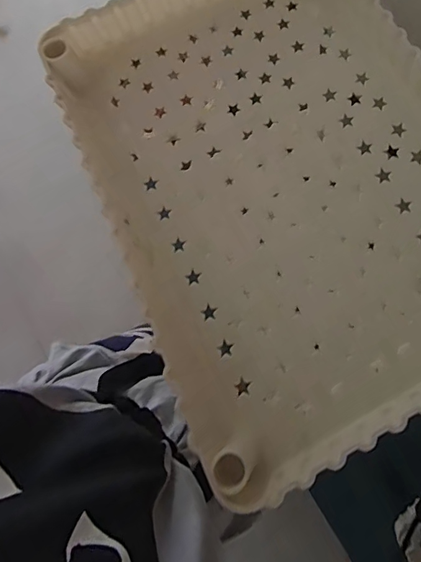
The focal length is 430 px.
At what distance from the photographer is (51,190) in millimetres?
1884

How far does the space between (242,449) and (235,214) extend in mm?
123

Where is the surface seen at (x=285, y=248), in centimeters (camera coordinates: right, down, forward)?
(4.4, -2.0, 24.4)

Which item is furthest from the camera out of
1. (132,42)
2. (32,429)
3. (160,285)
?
(32,429)

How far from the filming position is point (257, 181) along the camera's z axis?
256 millimetres

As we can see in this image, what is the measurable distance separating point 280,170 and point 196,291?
0.286ft

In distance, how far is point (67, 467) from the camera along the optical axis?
388mm

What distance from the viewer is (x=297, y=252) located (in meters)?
0.24

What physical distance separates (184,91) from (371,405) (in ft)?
0.71

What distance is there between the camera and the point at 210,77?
0.27 meters

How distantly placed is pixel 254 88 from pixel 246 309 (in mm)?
140

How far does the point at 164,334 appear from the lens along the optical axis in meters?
0.25

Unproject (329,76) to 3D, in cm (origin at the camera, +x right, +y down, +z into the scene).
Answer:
(7.6, -13.3, 25.0)

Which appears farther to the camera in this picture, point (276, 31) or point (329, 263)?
point (276, 31)

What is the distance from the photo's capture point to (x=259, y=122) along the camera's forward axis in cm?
25.8

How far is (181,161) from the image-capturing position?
10.44 inches

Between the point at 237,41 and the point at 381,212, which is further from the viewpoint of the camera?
the point at 237,41

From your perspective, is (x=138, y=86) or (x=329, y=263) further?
(x=138, y=86)

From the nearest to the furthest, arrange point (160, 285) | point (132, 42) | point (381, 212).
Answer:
1. point (381, 212)
2. point (160, 285)
3. point (132, 42)

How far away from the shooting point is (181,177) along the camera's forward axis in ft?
0.87

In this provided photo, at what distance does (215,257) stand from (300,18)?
0.567 feet

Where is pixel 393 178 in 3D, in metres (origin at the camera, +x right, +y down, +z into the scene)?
(0.108, -0.060, 0.232)

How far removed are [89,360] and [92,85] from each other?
416 millimetres
